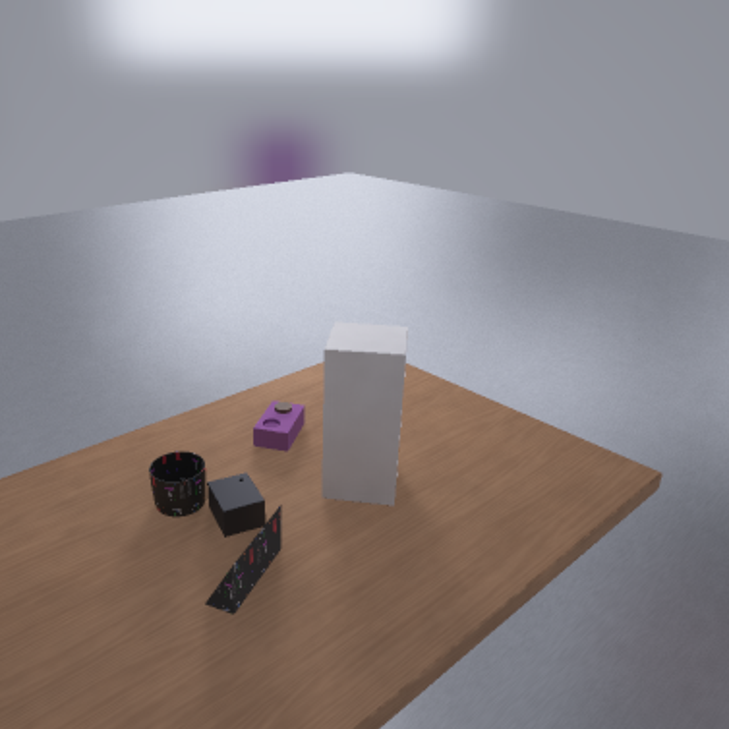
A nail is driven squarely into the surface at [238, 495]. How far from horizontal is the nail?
89°
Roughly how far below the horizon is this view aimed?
25°
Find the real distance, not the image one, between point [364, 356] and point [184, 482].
10.4 inches
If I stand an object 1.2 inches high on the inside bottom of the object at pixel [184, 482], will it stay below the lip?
yes
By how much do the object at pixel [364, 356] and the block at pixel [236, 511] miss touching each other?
3.4 inches
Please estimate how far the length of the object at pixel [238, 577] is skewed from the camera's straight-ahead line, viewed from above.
19°
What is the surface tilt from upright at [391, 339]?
90°
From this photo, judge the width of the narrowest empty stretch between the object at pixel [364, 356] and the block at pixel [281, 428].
2.6 inches
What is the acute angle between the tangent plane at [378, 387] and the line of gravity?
0°
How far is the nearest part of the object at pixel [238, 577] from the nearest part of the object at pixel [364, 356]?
4.2 inches
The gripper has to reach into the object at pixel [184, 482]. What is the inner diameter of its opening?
2.6 inches
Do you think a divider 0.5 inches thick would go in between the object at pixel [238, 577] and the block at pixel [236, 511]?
yes
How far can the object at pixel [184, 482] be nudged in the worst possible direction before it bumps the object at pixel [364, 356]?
5.8 inches
